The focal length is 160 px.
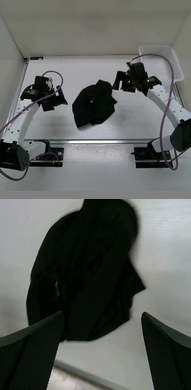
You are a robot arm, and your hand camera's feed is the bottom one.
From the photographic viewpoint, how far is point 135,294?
31.1cm

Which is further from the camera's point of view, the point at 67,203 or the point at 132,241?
the point at 67,203

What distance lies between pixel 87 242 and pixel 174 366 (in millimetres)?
290

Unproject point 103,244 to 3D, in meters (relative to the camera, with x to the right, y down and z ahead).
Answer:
(0.016, -0.096, 0.302)

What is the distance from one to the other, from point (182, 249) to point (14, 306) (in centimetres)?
48.2

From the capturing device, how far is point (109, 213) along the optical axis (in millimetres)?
288

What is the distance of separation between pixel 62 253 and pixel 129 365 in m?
0.294

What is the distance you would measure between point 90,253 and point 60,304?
14.6 centimetres

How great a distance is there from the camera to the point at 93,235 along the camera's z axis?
0.310 metres

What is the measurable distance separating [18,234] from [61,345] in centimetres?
32.2

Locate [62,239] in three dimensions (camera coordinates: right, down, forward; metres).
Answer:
(-0.072, -0.120, 0.349)

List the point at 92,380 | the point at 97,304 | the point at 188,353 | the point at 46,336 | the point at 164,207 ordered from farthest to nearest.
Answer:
the point at 92,380
the point at 97,304
the point at 164,207
the point at 46,336
the point at 188,353

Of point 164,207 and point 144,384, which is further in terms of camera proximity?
point 144,384

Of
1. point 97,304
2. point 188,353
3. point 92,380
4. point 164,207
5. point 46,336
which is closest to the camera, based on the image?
point 188,353

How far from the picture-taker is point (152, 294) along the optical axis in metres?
0.296

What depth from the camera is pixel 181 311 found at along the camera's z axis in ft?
0.908

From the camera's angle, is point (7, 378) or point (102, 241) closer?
point (7, 378)

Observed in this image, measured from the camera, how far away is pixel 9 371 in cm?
7.1

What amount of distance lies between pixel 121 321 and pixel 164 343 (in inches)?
9.66

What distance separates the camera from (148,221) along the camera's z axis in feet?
0.902

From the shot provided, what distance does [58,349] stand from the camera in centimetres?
45.2

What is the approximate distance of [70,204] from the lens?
1.125 ft

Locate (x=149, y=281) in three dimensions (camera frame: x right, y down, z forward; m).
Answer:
(0.104, -0.024, 0.294)
